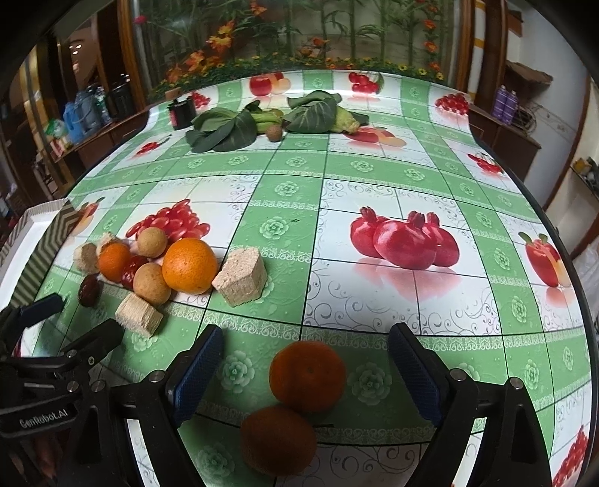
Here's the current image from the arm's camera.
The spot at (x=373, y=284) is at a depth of fourteen centimetres.
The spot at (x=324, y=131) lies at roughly twenty-seven centimetres from the camera.
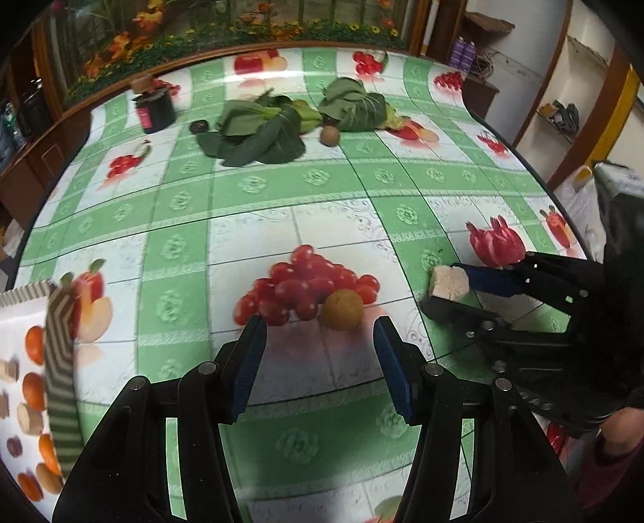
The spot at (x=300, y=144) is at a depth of twenty-five centimetres.
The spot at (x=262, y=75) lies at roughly thirty-two centimetres from the camera.
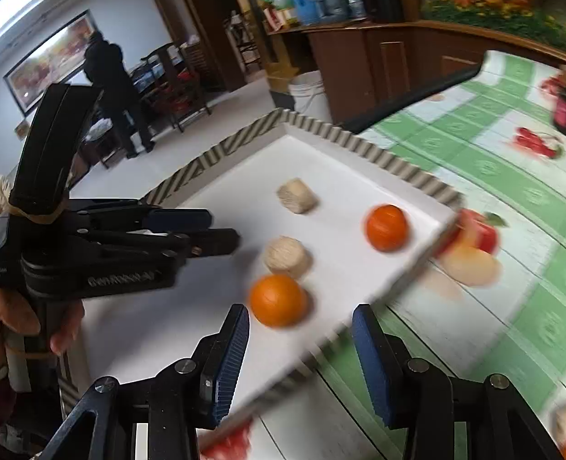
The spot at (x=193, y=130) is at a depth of two hundred sixty-nine centimetres.
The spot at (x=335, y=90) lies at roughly one hundred forty-seven centimetres from the camera.
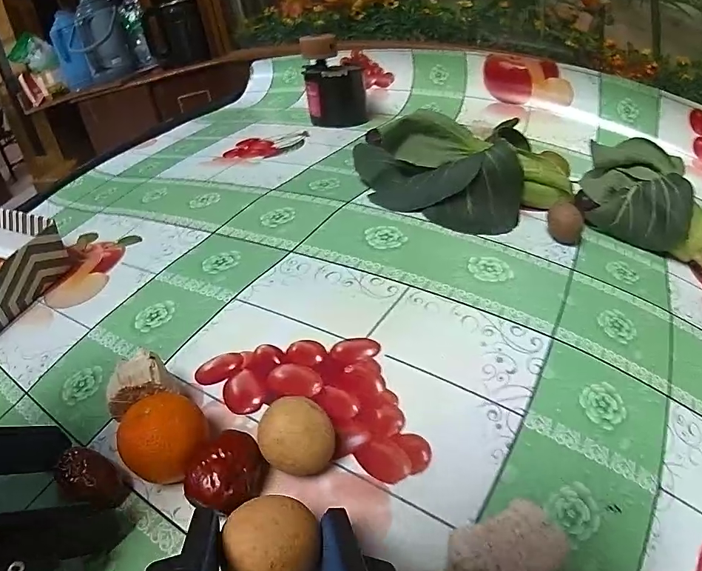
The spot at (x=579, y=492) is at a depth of twelve centimetres.
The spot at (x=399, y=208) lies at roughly twenty-seven centimetres from the camera.
